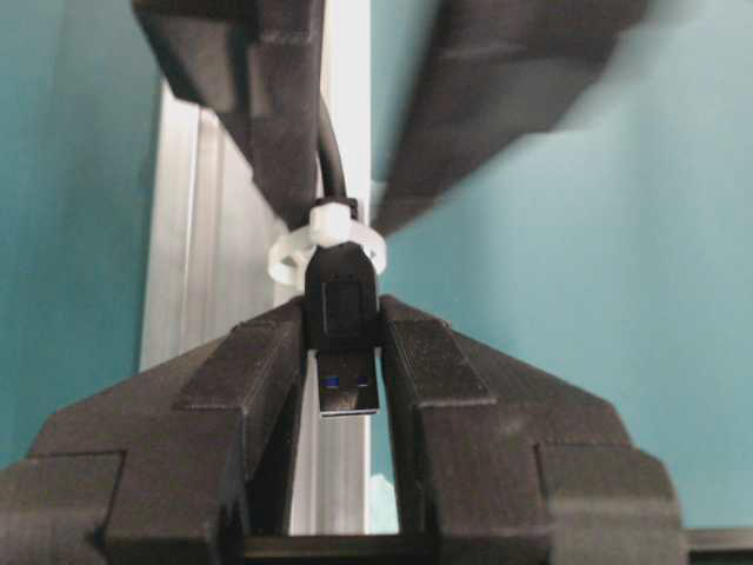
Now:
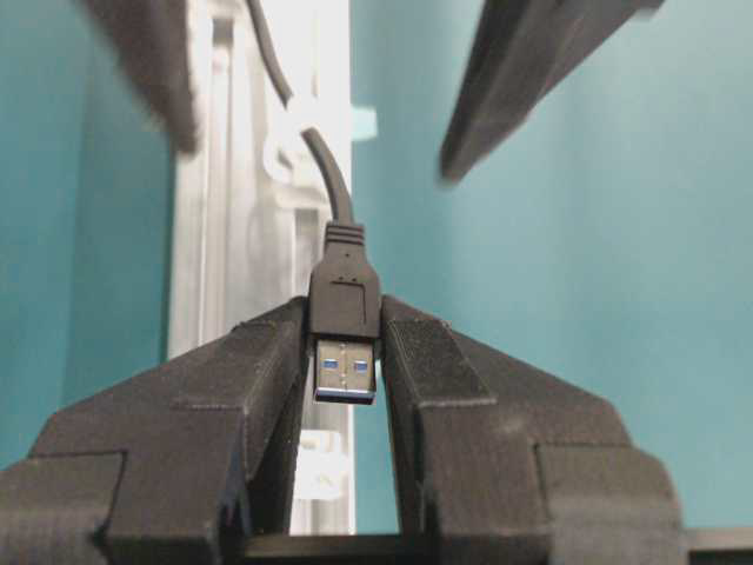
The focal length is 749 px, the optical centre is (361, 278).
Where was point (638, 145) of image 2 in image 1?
[731, 231]
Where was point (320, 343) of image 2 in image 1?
moved
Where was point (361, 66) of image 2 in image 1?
[386, 128]
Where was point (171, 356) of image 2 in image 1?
hidden
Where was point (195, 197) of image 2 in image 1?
[174, 300]
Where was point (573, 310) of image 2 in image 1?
[655, 445]
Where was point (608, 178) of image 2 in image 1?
[695, 273]
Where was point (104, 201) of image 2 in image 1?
[60, 296]
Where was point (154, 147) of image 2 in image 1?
[126, 227]
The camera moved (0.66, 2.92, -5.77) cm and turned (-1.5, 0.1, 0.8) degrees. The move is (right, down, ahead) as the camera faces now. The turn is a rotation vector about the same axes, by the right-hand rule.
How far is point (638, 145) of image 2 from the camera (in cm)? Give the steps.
Match in image 1: (731, 231)
Lens distortion: small
With the camera's turn undone = (731, 231) rotated by (1.5, -0.1, -0.8) degrees = (729, 206)
Disparity in x = 729 - 638 = 91 px
Pixels from centre = 729 - 361 = 368 px
Depth = (focal length · move right - pixels from centre · move ahead) / disparity = (749 · 0.66 - 368 · (-5.77)) / 91 = (494.34 - (-2123.36)) / 91 = 2617.7 / 91 = 28.8 cm
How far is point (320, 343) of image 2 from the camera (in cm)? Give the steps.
Match in image 1: it moved, so can't triangulate
Estimated depth ≈ 15.5 cm
